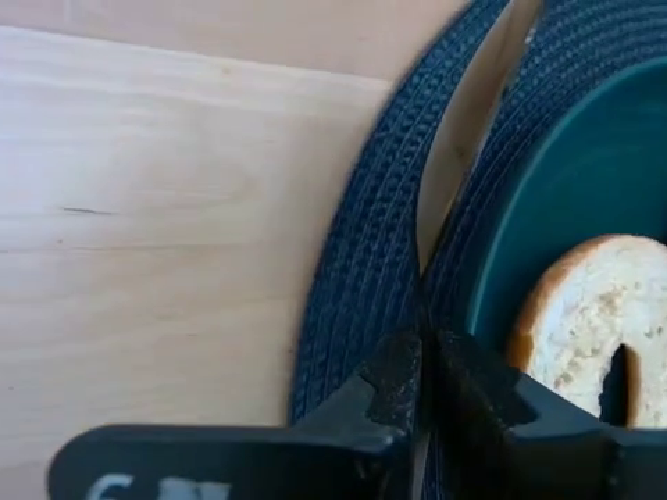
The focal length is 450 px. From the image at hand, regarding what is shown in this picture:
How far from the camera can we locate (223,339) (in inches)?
4.86

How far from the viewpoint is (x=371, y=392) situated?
6.7cm

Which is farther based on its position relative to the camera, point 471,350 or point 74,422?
point 74,422

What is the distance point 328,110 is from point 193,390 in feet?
0.279

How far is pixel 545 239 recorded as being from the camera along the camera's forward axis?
143 mm

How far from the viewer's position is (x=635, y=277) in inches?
5.53

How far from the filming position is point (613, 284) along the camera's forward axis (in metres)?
0.138

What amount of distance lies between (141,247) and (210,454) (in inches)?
3.48

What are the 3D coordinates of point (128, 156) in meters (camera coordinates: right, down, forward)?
(-0.049, -0.022, 0.113)

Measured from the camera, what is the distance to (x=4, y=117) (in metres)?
0.104

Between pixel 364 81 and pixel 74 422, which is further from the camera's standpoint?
pixel 364 81

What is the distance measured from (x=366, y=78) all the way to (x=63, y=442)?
0.403 feet

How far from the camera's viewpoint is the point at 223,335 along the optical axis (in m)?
0.123

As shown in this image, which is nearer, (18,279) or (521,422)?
(521,422)

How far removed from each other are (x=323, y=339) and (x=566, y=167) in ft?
0.316

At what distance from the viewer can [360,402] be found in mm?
64

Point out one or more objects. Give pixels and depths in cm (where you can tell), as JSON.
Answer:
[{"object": "metal spoon", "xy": [471, 139]}, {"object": "mat", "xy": [363, 250], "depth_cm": 12.6}]

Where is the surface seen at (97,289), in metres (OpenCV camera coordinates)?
(-0.055, 0.009, 0.112)
